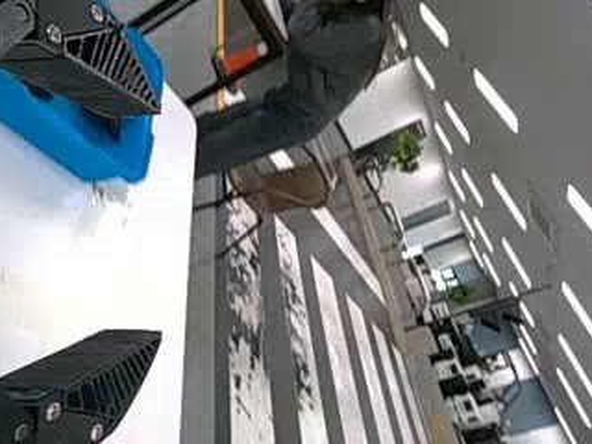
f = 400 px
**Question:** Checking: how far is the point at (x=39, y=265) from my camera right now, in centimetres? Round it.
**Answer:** 42cm

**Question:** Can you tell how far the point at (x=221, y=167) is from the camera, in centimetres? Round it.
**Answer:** 183cm

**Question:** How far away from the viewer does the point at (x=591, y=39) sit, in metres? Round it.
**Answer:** 2.83m

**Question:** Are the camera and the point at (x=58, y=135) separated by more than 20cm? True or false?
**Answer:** true

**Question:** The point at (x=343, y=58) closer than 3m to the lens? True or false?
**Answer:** true

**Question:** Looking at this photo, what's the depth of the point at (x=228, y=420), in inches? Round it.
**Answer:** 71in

